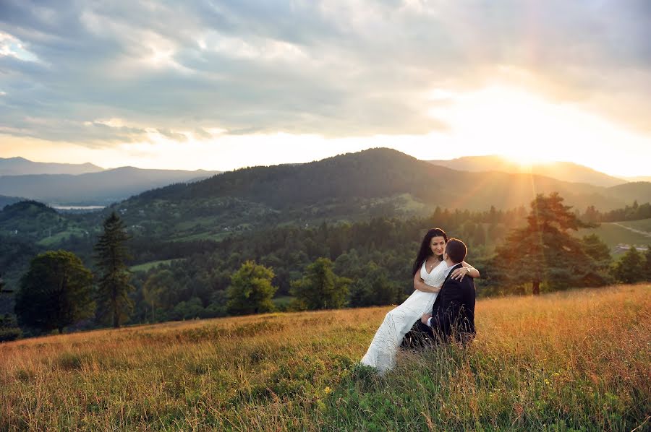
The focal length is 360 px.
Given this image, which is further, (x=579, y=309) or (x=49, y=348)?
(x=49, y=348)

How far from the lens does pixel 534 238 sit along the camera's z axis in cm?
3000

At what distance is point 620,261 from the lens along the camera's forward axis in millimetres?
47031

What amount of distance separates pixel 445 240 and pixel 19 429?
23.5 feet

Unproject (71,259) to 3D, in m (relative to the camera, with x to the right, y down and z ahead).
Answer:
(-28.47, 4.91, 40.66)

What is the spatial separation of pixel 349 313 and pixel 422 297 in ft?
39.8

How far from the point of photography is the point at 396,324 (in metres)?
6.11

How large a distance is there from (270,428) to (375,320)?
9630 millimetres

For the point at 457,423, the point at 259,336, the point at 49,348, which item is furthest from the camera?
the point at 49,348

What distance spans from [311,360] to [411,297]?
2.22m

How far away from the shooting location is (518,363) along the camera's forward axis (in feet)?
16.0

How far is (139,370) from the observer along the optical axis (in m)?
7.78

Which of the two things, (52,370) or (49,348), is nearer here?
(52,370)

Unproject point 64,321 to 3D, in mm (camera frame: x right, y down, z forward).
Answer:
(-29676, 12026, 41094)

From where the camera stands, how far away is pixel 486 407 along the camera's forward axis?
377 cm

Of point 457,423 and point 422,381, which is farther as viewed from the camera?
point 422,381

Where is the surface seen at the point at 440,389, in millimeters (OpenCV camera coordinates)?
(1384, 2078, 4344)

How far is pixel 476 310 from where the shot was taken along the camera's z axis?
13.4 metres

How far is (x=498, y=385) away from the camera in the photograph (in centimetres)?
438

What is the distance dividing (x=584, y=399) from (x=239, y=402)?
439 centimetres

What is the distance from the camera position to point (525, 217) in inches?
1140

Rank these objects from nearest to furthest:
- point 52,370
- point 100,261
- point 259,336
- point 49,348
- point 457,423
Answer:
point 457,423 → point 52,370 → point 259,336 → point 49,348 → point 100,261

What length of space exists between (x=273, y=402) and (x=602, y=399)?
3932 millimetres
